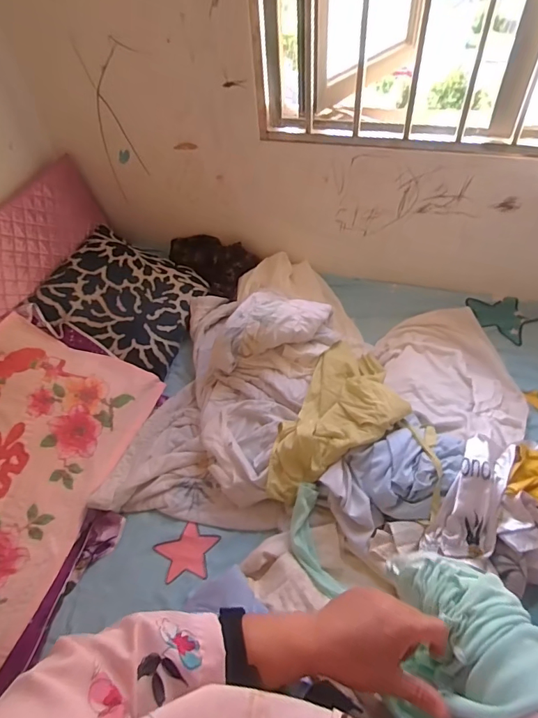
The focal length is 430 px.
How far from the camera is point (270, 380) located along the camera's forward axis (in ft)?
3.73

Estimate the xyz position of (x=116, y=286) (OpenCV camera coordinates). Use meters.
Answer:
(-0.470, -0.223, 1.342)

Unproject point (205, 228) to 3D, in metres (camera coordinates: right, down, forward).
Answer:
(-0.221, -0.450, 1.505)

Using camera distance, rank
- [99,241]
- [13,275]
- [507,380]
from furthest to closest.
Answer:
[99,241]
[13,275]
[507,380]

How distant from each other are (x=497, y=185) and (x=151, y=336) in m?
1.00

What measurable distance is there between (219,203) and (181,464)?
83.5 centimetres

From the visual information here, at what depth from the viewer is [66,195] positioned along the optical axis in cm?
142.8

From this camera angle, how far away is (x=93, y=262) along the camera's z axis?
4.523 feet

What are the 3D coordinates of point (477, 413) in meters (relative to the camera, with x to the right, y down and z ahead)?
(0.487, 0.128, 1.014)

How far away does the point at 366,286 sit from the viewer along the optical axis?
1402mm

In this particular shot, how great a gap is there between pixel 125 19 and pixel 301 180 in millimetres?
583

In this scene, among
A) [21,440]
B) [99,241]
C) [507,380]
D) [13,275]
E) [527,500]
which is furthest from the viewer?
[99,241]

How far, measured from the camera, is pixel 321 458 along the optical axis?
95.3cm

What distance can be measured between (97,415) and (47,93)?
1063 mm

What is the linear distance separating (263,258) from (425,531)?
0.97m

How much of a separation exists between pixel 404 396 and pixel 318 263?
1.834ft

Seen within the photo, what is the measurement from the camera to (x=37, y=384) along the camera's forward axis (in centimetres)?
110.9

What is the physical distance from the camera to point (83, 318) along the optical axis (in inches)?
50.53

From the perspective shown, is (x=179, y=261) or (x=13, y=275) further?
(x=179, y=261)

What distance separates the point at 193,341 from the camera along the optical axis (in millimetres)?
1329

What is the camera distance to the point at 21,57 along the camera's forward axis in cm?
127.7

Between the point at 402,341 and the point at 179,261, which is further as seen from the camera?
the point at 179,261

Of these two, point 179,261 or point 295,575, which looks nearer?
point 295,575
